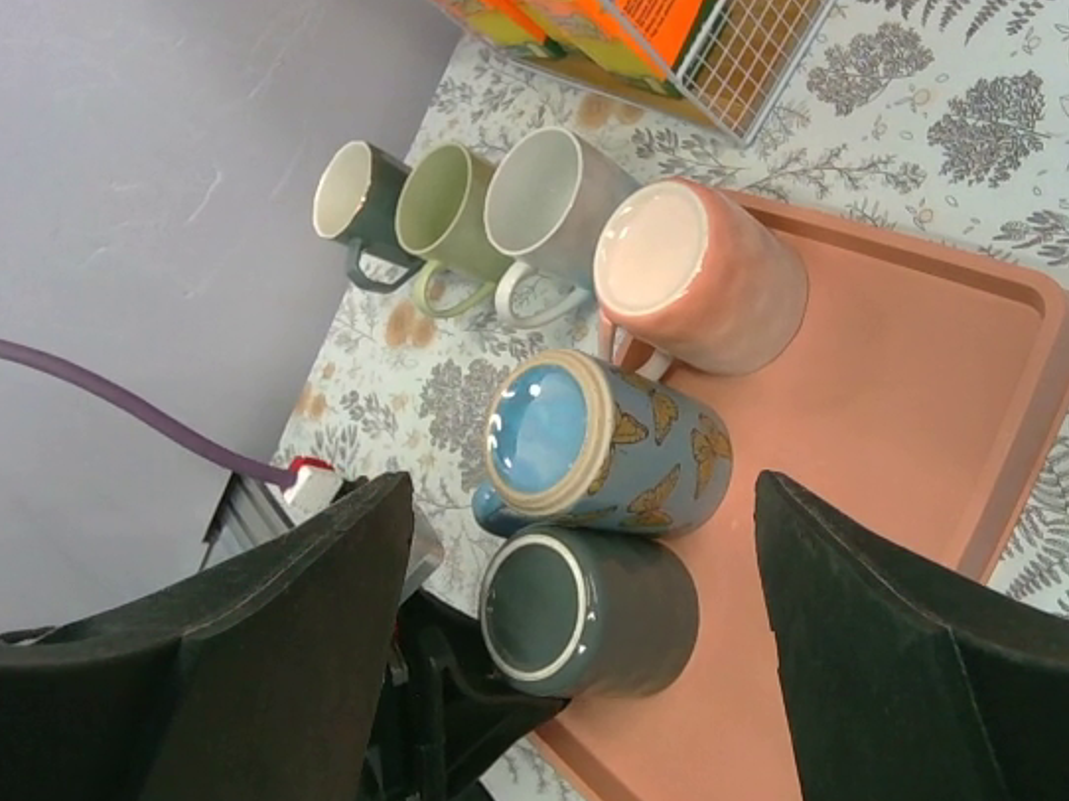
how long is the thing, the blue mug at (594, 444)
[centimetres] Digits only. 13.3
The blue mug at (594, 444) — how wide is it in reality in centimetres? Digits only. 8.1
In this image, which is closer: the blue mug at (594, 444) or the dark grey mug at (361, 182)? blue mug
